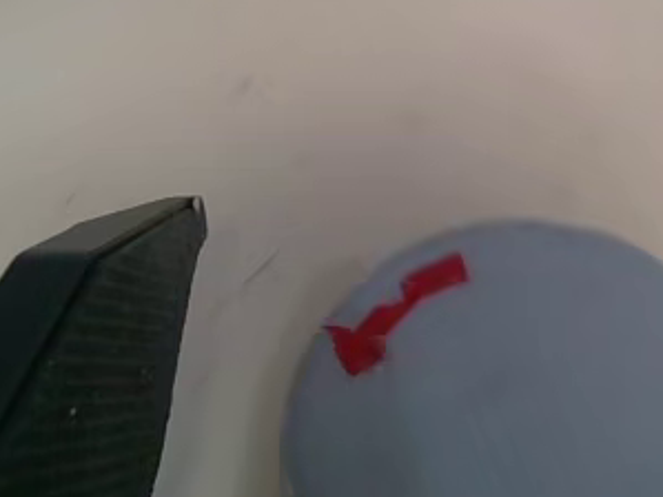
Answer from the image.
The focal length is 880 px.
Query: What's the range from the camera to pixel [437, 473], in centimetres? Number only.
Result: 7.8
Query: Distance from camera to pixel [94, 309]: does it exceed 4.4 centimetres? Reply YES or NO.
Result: YES
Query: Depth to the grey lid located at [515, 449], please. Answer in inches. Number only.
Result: 3.0
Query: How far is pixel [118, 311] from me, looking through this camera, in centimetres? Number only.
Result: 7.8
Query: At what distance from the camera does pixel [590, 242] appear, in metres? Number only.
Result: 0.088
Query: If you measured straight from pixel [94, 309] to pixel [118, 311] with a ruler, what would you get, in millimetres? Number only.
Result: 4
